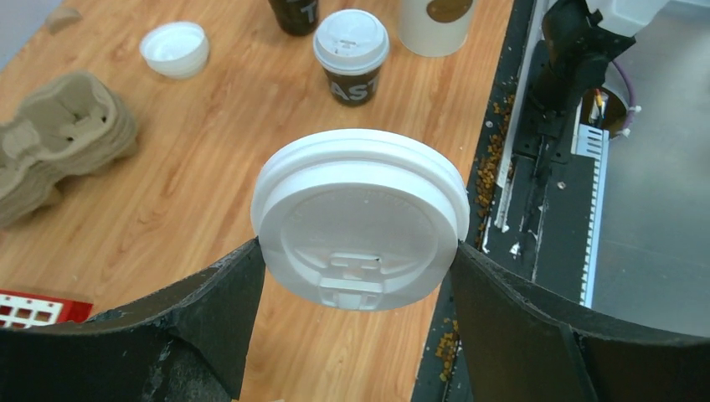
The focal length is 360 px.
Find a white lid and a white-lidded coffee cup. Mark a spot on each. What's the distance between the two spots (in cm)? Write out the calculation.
White lid: at (361, 200), depth: about 12.0 cm
White-lidded coffee cup: at (434, 20), depth: about 47.6 cm
Difference in the image plane: about 26.1 cm
Depth difference = 47.6 - 12.0 = 35.6 cm
Distance = sqrt(difference in the image plane^2 + depth difference^2) = sqrt(26.1^2 + 35.6^2) = 44.1 cm
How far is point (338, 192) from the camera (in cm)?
11.7
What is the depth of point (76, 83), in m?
0.431
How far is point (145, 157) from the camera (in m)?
0.481
